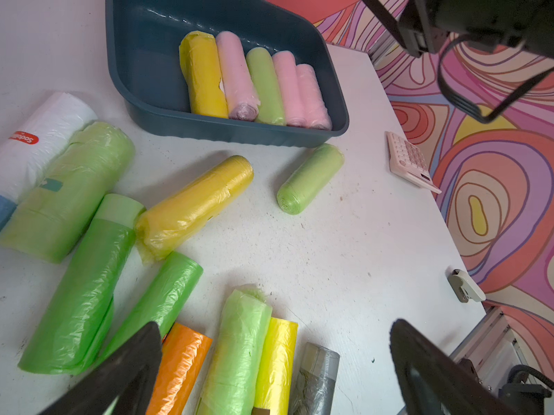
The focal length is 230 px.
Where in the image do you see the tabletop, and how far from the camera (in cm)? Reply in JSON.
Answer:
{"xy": [334, 269], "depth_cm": 38.3}

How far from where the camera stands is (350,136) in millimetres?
515

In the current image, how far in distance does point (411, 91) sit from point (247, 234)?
0.638 metres

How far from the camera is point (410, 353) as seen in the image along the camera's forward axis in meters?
0.082

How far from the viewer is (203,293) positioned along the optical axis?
281 millimetres

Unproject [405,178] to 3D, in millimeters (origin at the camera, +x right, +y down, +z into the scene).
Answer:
(297, -62, 541)

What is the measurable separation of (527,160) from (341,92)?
42.3 cm

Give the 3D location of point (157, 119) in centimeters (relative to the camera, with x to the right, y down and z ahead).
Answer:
(-13.8, -9.5, 26.5)

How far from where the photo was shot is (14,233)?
0.186 meters

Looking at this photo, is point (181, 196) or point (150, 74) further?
point (150, 74)

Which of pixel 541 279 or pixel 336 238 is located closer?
pixel 336 238

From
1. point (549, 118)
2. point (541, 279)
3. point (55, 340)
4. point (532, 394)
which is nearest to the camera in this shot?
point (55, 340)

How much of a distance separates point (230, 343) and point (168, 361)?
0.191ft

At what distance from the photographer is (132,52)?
0.327 meters

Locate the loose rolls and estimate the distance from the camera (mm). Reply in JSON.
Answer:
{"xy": [194, 204], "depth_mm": 260}

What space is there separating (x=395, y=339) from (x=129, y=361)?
0.096 meters

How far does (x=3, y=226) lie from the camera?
0.194 meters

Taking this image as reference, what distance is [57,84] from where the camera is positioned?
0.276 metres

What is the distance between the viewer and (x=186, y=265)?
246 mm
